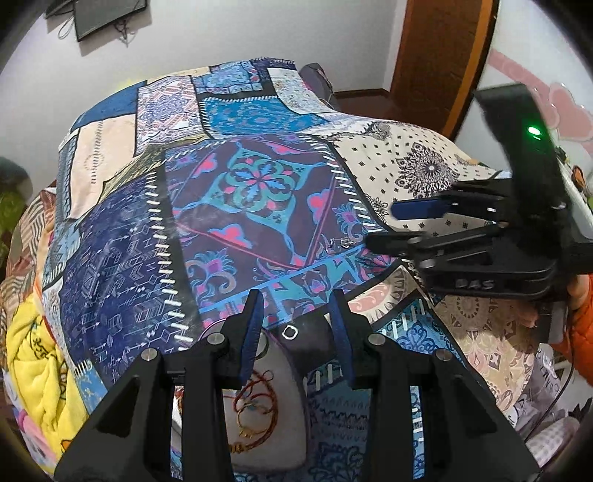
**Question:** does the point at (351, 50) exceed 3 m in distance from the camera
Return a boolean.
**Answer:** false

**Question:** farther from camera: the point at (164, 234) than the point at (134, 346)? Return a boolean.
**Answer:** true

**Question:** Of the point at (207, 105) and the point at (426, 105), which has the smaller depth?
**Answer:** point at (207, 105)

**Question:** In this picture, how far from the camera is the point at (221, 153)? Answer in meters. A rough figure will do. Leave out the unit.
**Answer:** 0.24

